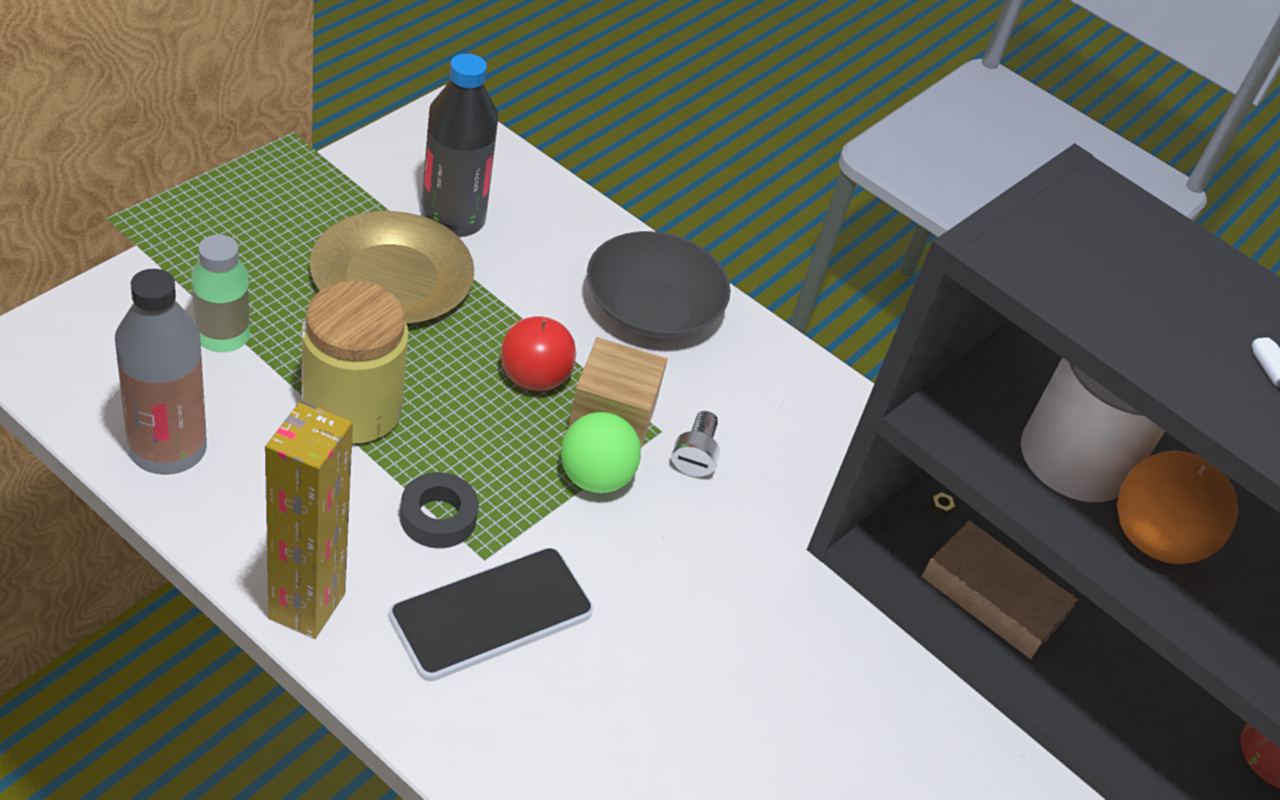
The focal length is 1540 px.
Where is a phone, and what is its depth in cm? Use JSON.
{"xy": [489, 612], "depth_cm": 113.8}
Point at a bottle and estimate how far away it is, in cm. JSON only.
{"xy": [221, 295], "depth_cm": 122.6}
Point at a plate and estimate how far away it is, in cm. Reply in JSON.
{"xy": [397, 260], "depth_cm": 137.5}
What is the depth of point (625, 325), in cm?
133.4
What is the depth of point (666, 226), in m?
2.789
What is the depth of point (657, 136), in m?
2.960
